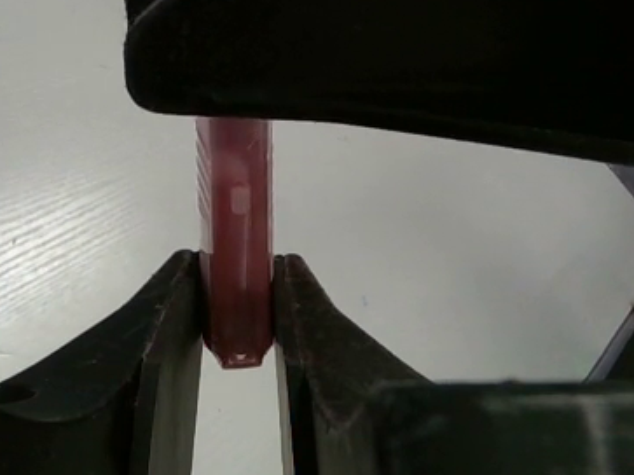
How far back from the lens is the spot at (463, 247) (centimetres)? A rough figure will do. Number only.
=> 50
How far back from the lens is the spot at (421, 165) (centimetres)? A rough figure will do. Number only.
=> 52
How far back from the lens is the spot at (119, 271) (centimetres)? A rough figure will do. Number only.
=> 34
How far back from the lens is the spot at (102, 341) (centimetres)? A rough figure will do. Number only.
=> 9
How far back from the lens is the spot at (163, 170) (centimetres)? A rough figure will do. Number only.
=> 39
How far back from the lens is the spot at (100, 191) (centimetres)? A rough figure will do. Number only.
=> 36
